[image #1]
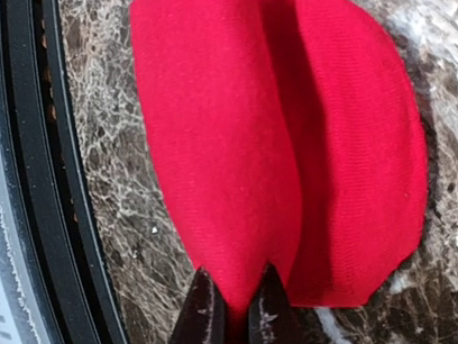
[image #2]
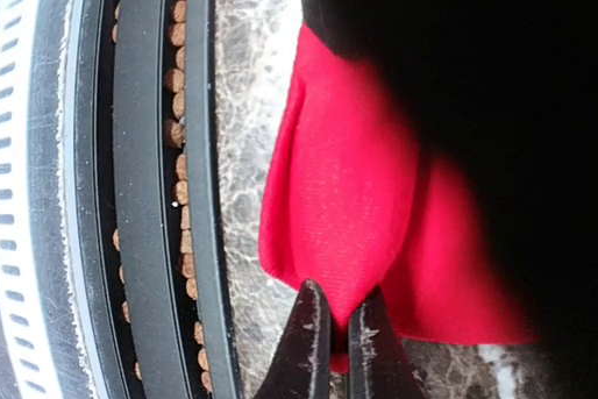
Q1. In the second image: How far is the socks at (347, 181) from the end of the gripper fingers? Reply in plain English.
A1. The distance separating the socks at (347, 181) from the fingertips is 2.6 centimetres.

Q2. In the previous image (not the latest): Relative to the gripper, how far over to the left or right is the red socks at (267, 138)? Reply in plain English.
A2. The sideways correction needed to align the end effector with the red socks at (267, 138) is 0.5 centimetres to the right.

